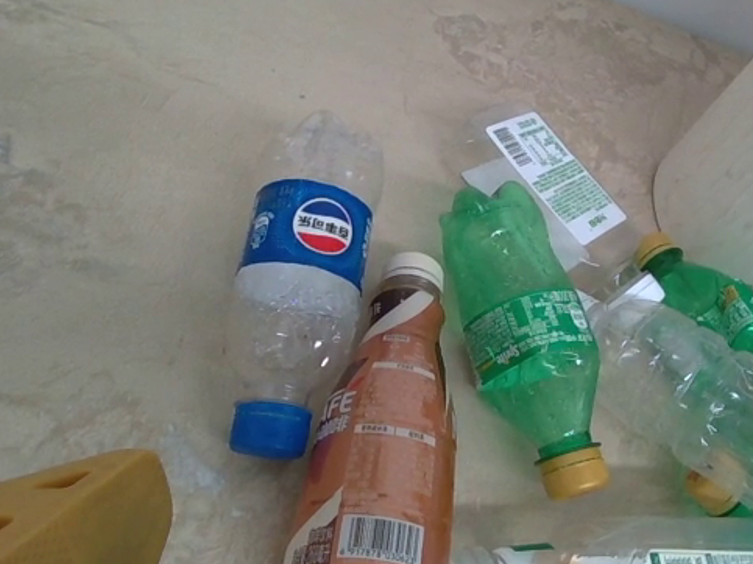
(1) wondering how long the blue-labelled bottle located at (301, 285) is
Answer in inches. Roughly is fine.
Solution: Around 6in long.
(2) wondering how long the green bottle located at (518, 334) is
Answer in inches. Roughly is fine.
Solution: Around 6in long.
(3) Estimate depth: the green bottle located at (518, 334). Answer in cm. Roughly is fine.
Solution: Looks like 28cm.
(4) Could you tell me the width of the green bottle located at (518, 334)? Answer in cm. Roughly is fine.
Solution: Looks like 6cm.
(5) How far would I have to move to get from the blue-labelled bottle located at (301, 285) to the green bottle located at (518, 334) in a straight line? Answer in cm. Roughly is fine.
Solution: roughly 10cm
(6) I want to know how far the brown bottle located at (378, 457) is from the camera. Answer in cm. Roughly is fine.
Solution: It's 22cm away.
